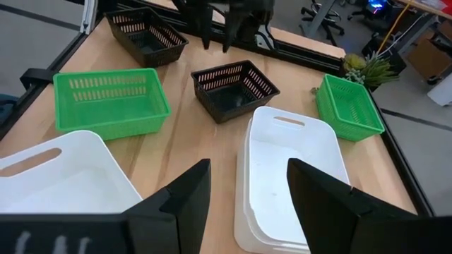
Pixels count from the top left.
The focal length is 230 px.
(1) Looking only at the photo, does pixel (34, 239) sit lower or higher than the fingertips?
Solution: lower
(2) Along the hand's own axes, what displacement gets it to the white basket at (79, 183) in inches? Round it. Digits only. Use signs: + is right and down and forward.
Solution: (-8, +5, +7)
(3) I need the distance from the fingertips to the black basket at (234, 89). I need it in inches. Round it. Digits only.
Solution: 16
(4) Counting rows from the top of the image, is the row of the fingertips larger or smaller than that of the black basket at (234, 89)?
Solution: larger
